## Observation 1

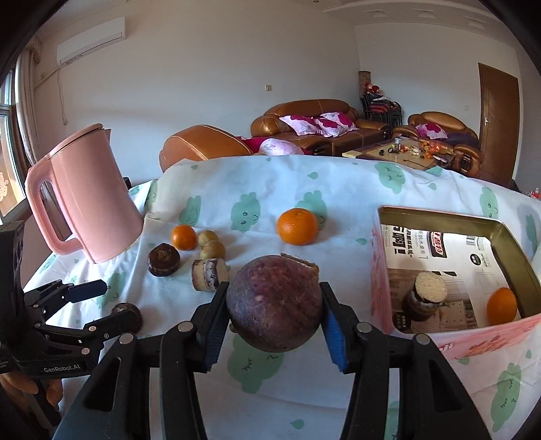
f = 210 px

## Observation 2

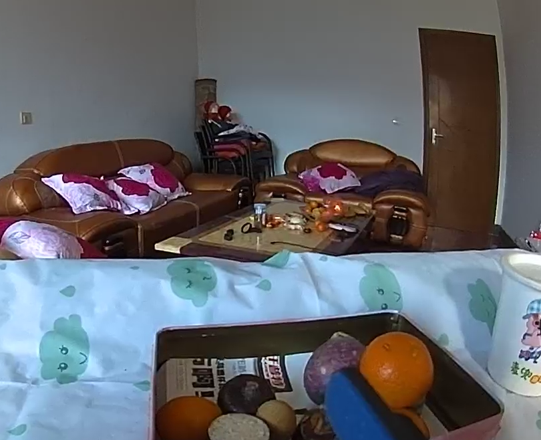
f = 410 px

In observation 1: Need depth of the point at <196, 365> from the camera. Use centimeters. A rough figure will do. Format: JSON {"result_cm": 6}
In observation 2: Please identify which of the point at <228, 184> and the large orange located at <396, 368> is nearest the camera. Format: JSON {"result": "large orange located at <396, 368>"}
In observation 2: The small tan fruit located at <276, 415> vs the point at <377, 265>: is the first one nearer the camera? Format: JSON {"result": true}
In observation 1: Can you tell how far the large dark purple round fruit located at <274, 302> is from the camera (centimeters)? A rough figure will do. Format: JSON {"result_cm": 8}
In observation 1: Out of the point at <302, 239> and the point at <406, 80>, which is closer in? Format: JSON {"result": "point at <302, 239>"}
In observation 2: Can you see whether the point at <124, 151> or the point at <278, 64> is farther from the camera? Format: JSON {"result": "point at <278, 64>"}
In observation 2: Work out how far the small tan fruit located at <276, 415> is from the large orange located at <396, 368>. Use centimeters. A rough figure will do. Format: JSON {"result_cm": 8}
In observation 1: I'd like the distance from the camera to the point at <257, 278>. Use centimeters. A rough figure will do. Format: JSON {"result_cm": 9}
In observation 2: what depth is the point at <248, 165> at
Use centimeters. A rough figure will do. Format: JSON {"result_cm": 418}
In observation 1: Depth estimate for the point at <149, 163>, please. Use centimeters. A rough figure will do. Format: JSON {"result_cm": 187}
